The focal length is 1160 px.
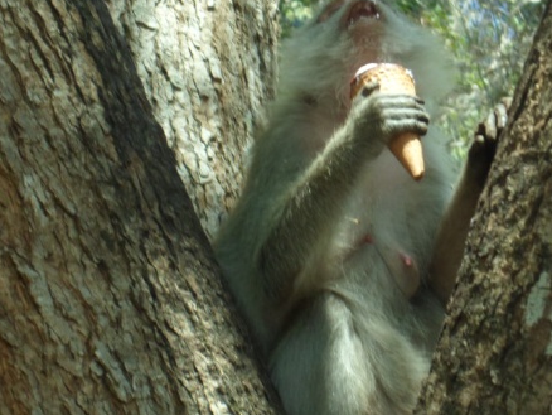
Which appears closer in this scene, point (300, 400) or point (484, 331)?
point (484, 331)

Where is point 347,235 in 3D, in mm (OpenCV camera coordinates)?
(282, 110, 4590)

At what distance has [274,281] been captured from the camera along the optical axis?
4345 millimetres

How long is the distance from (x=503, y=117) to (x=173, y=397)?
1501 mm

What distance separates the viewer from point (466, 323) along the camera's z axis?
253 centimetres

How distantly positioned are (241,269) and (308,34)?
1.35 m

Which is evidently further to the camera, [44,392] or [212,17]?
[212,17]

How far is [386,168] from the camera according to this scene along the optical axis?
4.89 meters

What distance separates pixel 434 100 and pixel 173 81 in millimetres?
1298

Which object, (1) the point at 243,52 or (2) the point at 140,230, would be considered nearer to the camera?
(2) the point at 140,230

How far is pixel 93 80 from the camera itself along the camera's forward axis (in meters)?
3.02

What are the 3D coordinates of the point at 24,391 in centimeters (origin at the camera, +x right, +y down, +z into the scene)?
(-59, 43, 272)

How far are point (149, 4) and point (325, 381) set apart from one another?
1.67m

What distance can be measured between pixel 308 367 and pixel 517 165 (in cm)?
181

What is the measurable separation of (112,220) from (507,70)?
10044 millimetres

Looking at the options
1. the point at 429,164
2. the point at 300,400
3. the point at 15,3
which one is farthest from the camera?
the point at 429,164

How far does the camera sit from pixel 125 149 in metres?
3.03

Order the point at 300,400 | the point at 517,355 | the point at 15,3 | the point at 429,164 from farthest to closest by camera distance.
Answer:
1. the point at 429,164
2. the point at 300,400
3. the point at 15,3
4. the point at 517,355

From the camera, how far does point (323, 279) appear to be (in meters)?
4.43

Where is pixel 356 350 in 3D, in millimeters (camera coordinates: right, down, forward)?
(289, 514, 4184)

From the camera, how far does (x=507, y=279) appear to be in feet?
8.04

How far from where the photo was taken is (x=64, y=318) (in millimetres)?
2763

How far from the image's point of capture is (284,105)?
4.94 meters
